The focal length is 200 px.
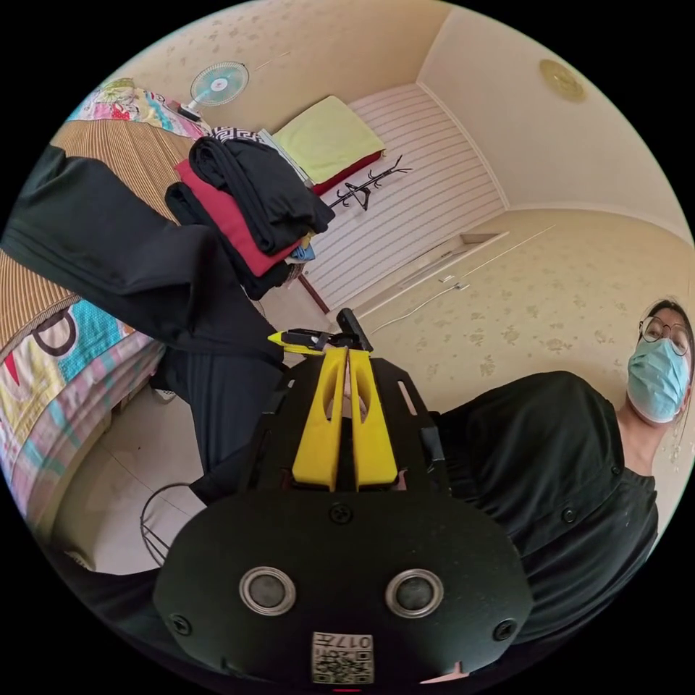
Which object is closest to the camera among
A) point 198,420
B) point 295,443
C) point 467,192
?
point 295,443

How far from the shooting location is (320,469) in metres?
0.063

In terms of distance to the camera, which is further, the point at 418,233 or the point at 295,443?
the point at 418,233

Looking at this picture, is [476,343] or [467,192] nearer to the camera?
[476,343]

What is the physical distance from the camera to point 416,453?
6.8 centimetres

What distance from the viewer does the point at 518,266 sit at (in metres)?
0.978

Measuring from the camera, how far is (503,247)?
4.124 ft

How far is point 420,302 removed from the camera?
1.396 meters

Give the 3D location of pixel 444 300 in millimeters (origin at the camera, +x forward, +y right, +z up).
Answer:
(1227, 595, 355)

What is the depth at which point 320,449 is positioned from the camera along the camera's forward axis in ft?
0.228

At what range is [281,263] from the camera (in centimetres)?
64.2

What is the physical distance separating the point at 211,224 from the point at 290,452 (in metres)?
0.558

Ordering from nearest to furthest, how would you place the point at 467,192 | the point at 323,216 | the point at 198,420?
the point at 198,420, the point at 323,216, the point at 467,192

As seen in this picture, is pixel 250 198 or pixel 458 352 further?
pixel 458 352

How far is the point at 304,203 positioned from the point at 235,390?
20.79 inches

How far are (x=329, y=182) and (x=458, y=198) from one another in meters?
1.595

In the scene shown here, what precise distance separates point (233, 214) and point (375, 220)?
2.228 m

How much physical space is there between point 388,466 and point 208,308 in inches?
17.60

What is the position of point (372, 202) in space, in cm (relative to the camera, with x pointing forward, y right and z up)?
(200.6, 23.8, 177.7)

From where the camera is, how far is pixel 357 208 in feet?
6.709

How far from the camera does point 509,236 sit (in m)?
1.343

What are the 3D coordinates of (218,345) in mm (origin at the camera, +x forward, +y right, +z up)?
(373, -276, 19)

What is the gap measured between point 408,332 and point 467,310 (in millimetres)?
365
